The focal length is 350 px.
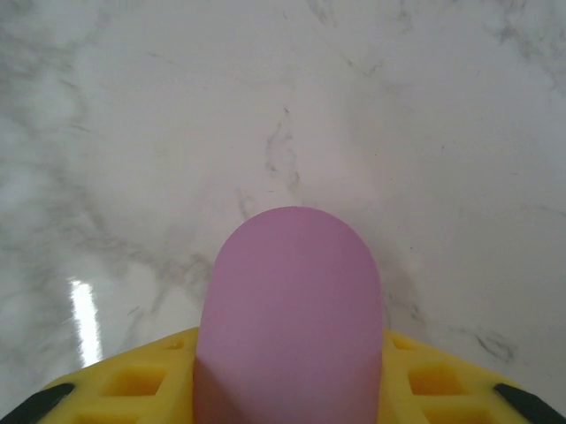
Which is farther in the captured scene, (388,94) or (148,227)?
(388,94)

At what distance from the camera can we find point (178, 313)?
0.117 metres

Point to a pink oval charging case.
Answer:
(288, 309)

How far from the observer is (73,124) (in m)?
0.140

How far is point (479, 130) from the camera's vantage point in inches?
5.66

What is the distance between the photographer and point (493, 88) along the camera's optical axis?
0.151 meters

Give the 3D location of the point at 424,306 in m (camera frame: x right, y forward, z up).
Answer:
(0.049, 0.119, -0.033)

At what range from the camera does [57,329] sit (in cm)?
11.4

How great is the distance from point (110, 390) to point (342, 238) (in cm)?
5.6

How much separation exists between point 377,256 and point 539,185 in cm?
7.3

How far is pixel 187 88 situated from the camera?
14.7cm

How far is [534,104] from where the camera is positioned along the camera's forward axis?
14.9 centimetres

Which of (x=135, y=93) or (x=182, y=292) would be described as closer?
(x=182, y=292)

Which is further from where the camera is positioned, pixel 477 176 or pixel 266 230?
pixel 477 176

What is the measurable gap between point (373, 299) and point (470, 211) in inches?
3.07

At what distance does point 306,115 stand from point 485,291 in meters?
0.095

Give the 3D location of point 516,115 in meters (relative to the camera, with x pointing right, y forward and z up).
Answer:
(0.100, 0.147, 0.042)

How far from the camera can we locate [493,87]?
0.152m
